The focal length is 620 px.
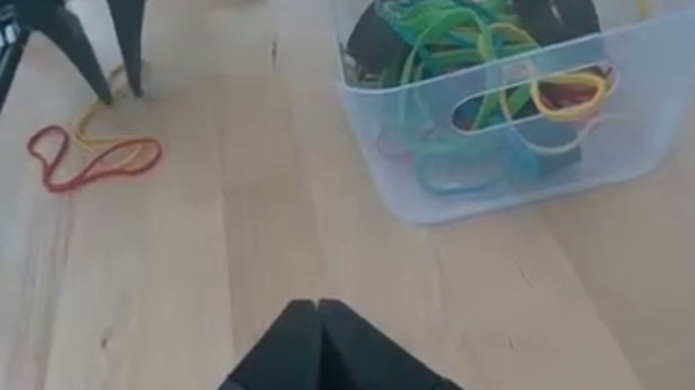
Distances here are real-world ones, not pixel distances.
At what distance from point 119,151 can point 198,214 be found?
10.2cm

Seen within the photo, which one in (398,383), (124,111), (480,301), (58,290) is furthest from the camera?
(124,111)

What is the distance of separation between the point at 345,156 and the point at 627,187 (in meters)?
0.131

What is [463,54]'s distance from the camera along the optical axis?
306mm

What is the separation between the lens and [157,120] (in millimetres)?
404

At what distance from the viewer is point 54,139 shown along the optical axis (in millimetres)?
419

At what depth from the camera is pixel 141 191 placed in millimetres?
351

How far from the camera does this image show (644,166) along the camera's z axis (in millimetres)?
275

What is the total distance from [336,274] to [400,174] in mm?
52

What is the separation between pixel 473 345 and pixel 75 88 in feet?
1.244

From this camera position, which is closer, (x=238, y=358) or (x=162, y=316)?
(x=238, y=358)

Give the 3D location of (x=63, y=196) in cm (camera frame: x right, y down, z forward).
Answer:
(-17.7, 0.1, 36.6)

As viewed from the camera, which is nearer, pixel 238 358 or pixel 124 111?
pixel 238 358

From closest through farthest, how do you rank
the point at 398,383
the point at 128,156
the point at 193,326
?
the point at 398,383 < the point at 193,326 < the point at 128,156

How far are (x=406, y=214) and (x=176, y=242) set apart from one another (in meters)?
0.119

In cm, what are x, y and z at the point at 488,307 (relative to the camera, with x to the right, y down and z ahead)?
(5.4, 4.4, 24.7)

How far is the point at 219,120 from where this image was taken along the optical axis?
0.385m

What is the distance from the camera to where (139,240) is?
0.320 m

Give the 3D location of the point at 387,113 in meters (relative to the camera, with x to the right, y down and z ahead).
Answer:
(0.014, -0.030, 0.236)

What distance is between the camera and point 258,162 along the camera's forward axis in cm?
34.6

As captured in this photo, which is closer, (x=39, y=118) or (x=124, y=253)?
(x=124, y=253)

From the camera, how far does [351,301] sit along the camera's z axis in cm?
26.2

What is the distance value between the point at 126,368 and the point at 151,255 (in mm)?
67
